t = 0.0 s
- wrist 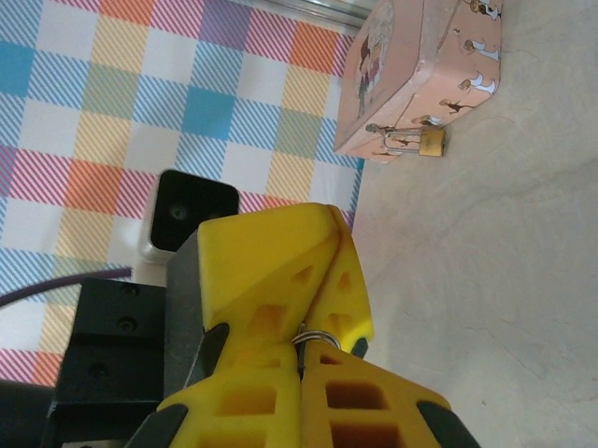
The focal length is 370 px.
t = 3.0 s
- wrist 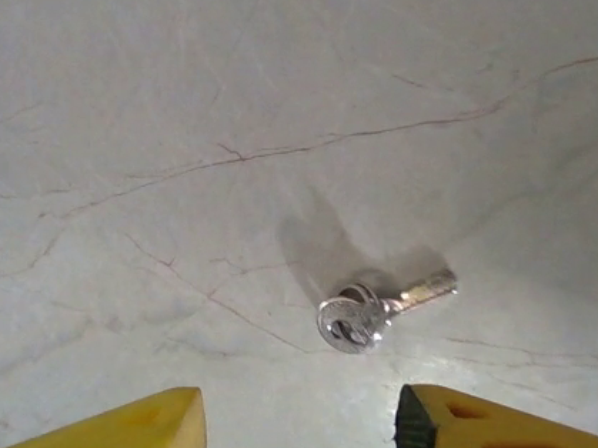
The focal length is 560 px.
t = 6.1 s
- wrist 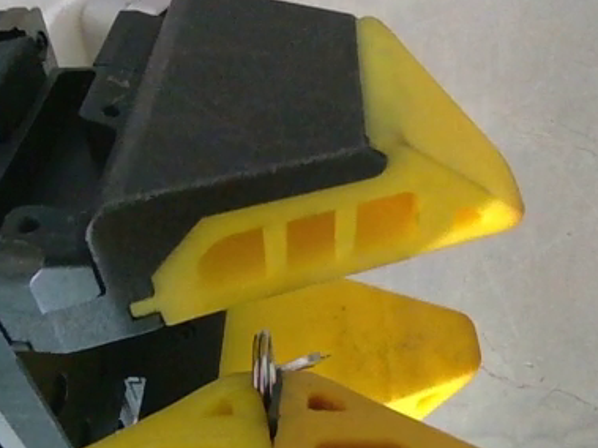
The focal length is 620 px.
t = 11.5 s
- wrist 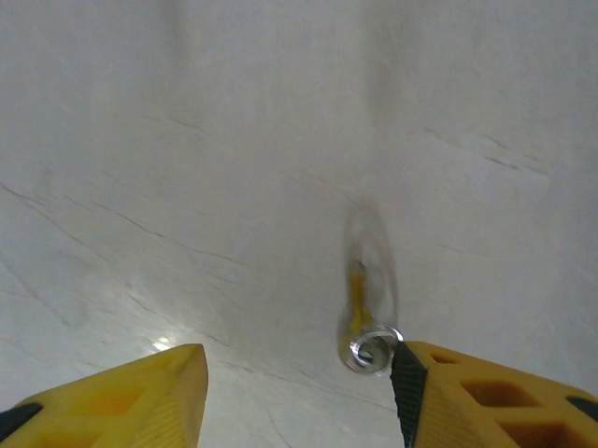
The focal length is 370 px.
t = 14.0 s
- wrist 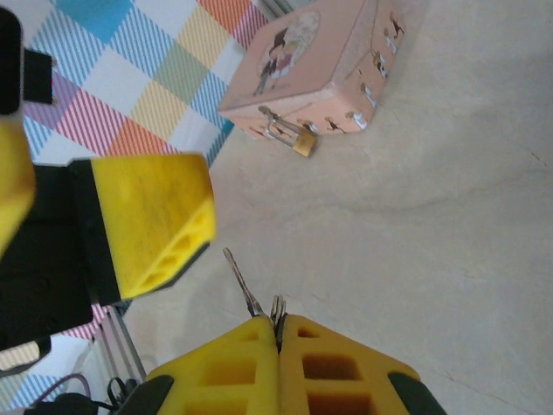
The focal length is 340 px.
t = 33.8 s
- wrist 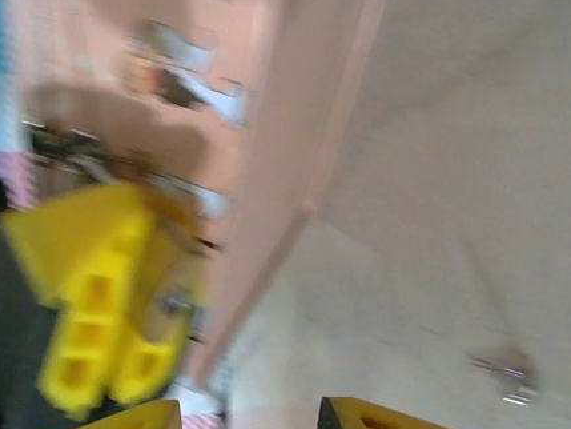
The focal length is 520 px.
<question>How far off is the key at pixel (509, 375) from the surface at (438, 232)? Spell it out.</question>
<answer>Seven centimetres.</answer>
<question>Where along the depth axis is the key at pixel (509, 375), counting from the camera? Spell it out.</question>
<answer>Twenty centimetres.</answer>
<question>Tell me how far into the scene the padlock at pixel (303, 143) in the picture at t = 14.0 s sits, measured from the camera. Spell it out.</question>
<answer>Forty-eight centimetres.</answer>
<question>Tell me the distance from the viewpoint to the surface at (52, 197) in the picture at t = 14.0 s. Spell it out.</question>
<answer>Fourteen centimetres.</answer>
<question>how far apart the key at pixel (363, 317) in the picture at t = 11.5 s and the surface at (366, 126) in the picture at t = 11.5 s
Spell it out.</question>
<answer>Six centimetres.</answer>
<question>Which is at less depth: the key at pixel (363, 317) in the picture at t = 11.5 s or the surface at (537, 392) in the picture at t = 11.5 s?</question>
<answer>The surface at (537, 392) in the picture at t = 11.5 s.</answer>
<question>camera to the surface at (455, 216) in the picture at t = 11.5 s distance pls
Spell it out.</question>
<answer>Ten centimetres.</answer>
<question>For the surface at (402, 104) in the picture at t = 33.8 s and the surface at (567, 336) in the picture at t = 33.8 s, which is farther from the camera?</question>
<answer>The surface at (402, 104) in the picture at t = 33.8 s.</answer>
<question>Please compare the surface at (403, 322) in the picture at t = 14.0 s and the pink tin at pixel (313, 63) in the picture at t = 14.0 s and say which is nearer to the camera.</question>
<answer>The surface at (403, 322) in the picture at t = 14.0 s.</answer>
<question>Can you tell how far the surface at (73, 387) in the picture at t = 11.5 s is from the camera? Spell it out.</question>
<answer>Seven centimetres.</answer>
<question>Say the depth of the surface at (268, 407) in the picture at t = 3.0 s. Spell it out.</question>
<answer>Fifteen centimetres.</answer>
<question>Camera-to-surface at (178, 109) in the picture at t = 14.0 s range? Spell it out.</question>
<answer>Sixty-nine centimetres.</answer>
